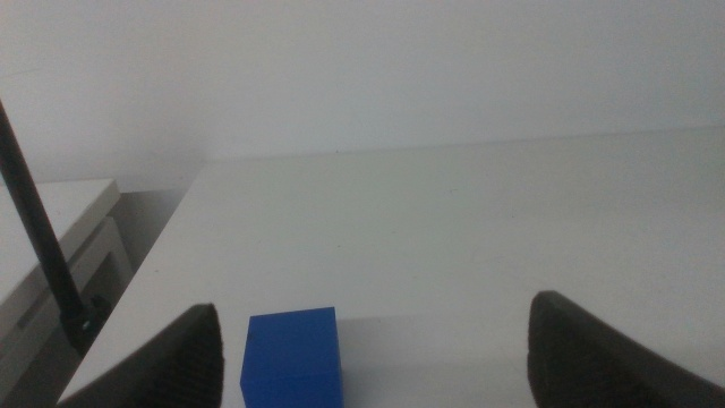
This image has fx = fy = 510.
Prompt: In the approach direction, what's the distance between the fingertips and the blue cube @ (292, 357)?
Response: 5.1 inches

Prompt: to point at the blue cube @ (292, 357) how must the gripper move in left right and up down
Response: left 1.6 inches and down 4.1 inches

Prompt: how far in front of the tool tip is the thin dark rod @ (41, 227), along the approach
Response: 12.6 inches

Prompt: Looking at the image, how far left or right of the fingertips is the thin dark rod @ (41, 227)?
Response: left 11.3 inches

